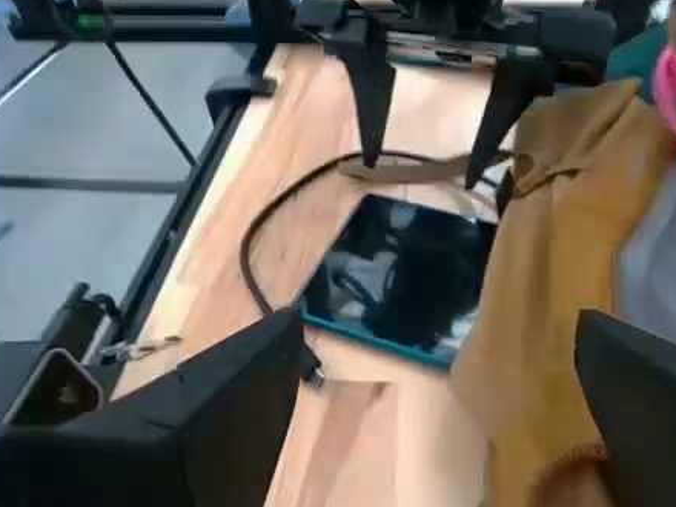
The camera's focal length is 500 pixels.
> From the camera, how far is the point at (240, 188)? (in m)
It's roughly 0.367 m from the lens.
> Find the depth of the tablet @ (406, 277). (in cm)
It's 29.3 cm away.
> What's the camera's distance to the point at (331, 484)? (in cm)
That's 22.0 cm.
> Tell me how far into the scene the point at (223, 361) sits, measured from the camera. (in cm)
About 7.9 cm from the camera.
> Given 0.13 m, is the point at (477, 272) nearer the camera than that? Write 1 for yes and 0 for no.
0
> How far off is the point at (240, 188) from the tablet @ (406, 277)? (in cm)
Around 14.5 cm, point to point.
